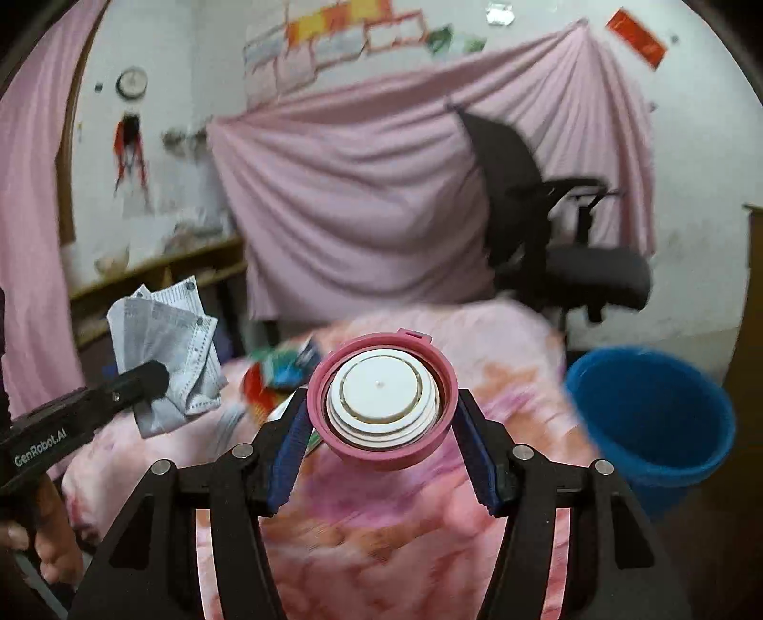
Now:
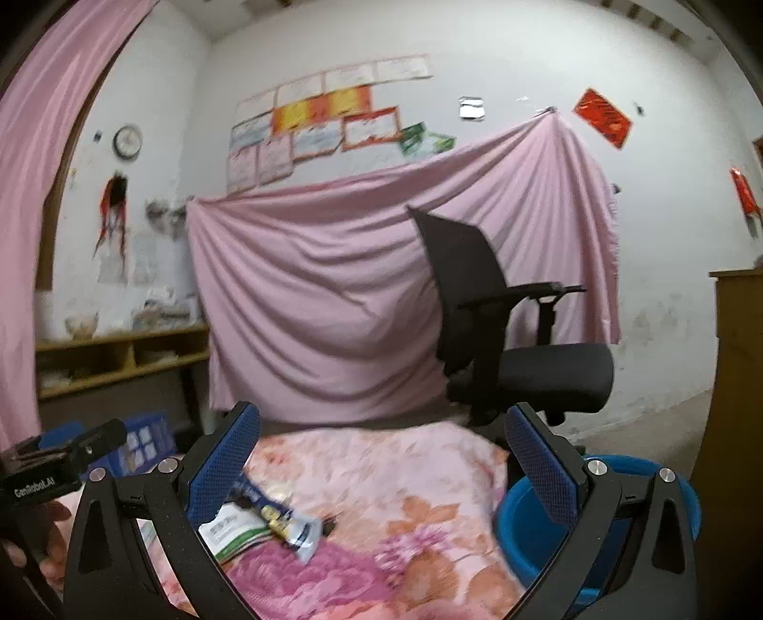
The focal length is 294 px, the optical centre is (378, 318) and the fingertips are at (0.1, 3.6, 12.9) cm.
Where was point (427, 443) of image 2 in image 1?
[493, 317]
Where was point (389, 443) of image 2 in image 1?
[455, 319]
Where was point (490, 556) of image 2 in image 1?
[575, 418]
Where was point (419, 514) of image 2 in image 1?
[503, 379]
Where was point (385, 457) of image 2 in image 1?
[454, 331]
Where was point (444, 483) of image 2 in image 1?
[521, 350]
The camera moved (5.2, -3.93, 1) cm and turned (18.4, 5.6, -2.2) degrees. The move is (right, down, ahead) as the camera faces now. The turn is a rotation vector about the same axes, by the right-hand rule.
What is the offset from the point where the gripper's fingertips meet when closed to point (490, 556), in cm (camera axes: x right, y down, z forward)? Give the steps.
Match in image 1: (575, 418)
Lens distortion: too large to triangulate
Depth by eye ≈ 16.0 cm
Right of the camera ≈ 8.7 cm
Down from the camera ≈ 18.6 cm
Offset = (right, down, depth) − fingertips = (8.7, 18.6, 16.0) − (0.1, 3.6, 12.9) = (8.6, 15.0, 3.1) cm
Between the fingers? no
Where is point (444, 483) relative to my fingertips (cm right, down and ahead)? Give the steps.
Match in image 1: (521, 350)
Lens distortion: too large to triangulate
Depth by eye ≈ 26.3 cm
Right of the camera ≈ 6.7 cm
Down from the camera ≈ 17.1 cm
Offset = (right, down, depth) − fingertips = (6.7, 17.1, 26.3) − (0.1, 3.6, 12.9) = (6.6, 13.5, 13.4) cm
Between the fingers? no
